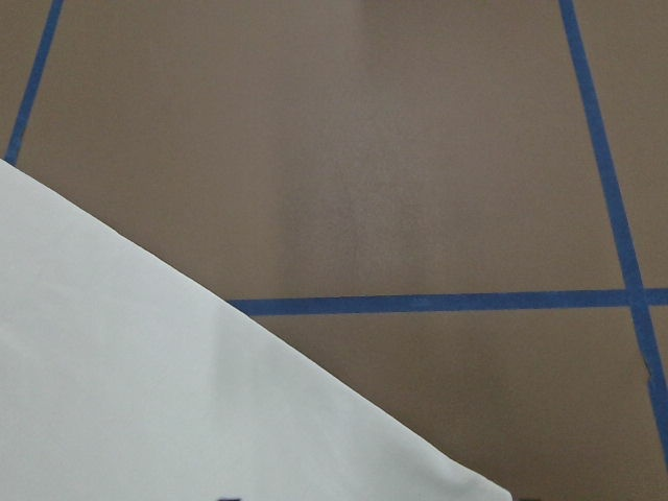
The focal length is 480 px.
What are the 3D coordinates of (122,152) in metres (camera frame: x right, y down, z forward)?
(-0.147, -0.066, 0.333)

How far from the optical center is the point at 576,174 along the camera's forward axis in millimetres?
300

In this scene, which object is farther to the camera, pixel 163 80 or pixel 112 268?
pixel 163 80

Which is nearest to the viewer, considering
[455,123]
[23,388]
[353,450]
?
[353,450]

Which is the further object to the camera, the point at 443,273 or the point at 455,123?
the point at 455,123

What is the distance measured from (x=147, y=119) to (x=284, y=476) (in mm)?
253

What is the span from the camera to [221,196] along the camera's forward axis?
0.315 meters

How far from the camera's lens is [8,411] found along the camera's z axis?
0.274 m

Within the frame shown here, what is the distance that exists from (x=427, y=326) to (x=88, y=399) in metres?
0.197

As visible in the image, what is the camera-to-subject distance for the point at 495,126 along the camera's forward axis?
0.317 m

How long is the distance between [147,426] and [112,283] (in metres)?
0.090

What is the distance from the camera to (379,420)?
0.844ft

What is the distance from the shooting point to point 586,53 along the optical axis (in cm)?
33.3

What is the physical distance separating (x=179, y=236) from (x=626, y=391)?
27.1 centimetres

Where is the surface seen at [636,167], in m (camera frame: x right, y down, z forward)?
(0.187, -0.051, 0.299)

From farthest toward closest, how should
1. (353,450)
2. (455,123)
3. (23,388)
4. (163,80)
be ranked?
(163,80), (455,123), (23,388), (353,450)

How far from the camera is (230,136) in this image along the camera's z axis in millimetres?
332

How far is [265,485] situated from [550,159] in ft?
0.837

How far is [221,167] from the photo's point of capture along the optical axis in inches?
12.70

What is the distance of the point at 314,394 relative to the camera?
26.5cm

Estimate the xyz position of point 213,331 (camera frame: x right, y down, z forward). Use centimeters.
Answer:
(-7.1, 4.8, 28.2)

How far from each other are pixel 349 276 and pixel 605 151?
181 millimetres

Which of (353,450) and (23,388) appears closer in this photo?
(353,450)
